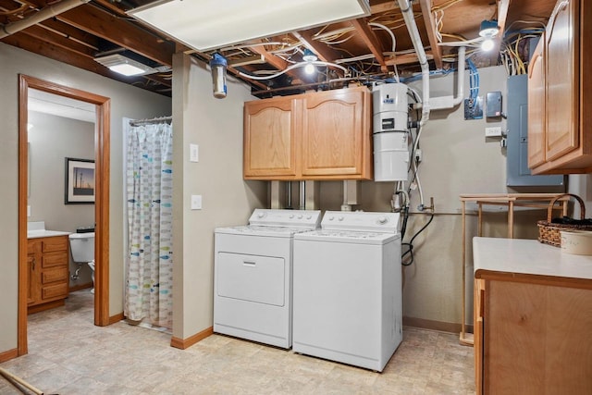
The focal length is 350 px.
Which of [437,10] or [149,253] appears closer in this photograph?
[437,10]

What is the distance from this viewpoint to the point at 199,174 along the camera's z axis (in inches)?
110

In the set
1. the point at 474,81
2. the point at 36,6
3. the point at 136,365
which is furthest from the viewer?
the point at 474,81

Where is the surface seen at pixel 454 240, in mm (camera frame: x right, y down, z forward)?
(1354, 371, 2963)

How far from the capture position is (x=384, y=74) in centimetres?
315

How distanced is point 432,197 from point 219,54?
2118 millimetres

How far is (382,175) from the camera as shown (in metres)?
2.83

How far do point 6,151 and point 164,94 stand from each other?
1670mm

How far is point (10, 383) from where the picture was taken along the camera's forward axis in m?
2.12

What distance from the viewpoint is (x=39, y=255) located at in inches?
144

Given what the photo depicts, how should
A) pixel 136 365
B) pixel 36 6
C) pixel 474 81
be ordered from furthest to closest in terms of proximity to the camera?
pixel 474 81 > pixel 136 365 > pixel 36 6

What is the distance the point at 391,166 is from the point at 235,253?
4.77 feet

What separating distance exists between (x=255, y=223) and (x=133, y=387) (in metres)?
1.61

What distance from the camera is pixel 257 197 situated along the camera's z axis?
3.55 meters

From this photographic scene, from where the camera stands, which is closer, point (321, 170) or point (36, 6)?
point (36, 6)

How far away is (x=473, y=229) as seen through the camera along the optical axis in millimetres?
2918

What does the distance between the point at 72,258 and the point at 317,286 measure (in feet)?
11.1

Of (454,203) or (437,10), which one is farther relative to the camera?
(454,203)

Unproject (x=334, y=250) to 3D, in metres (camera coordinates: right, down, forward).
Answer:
(0.27, 0.37, 2.46)

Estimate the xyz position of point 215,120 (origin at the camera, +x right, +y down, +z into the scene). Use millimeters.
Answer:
(-686, -658, 2975)

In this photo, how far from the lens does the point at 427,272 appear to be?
3045 millimetres

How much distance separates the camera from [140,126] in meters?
3.24

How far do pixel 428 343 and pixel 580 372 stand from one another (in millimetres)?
1770
